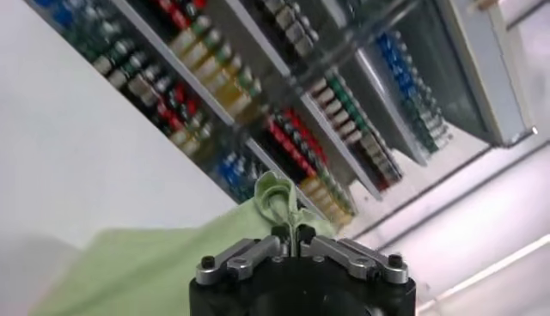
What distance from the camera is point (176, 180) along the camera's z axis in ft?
1.625

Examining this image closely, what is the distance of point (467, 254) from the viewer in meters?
2.871

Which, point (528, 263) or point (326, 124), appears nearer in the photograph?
point (326, 124)

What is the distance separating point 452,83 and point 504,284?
9.207 feet

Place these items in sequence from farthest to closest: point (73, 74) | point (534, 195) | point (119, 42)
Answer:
point (534, 195)
point (119, 42)
point (73, 74)

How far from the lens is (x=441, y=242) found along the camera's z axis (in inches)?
109.40

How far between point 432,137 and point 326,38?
87.0cm

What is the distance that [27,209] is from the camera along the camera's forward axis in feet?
0.840

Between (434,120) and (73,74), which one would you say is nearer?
(73,74)

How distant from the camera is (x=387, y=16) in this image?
48.86 inches

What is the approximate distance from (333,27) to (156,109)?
36.60 inches

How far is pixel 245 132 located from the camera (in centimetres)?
130.0

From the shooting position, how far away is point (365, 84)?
155.2 centimetres

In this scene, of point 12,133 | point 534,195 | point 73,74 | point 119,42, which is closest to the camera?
point 12,133

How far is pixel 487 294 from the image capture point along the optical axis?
3.144 meters

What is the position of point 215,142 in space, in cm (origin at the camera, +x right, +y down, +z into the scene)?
(-28.9, -9.5, 137.4)

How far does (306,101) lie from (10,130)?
47.77 inches

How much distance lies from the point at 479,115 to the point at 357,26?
877mm

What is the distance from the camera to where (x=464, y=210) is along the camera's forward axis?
2637 millimetres

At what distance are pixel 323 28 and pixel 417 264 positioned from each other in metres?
2.560

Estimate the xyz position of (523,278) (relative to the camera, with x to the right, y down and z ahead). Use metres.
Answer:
(2.706, 1.260, 3.061)

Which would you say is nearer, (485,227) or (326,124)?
(326,124)

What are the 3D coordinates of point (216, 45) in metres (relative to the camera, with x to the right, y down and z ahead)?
(-0.260, -0.523, 1.266)
